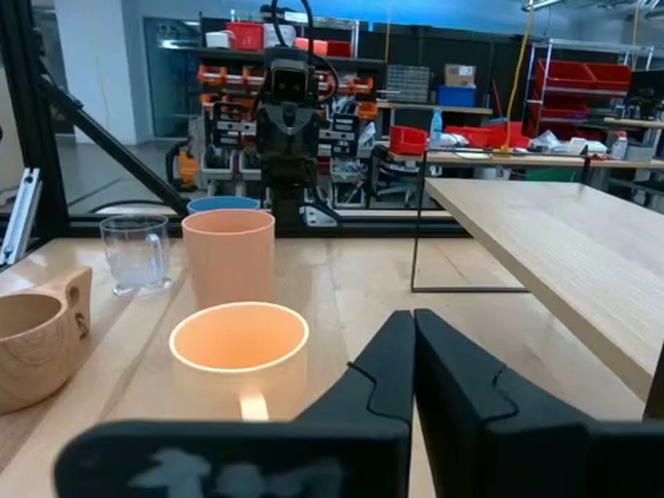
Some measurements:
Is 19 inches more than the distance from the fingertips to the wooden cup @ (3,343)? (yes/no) yes
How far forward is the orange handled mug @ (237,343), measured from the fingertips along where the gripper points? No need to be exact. about 18 centimeters
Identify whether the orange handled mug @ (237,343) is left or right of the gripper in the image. left
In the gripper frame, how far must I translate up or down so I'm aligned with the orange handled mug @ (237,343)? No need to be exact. 12 centimeters down
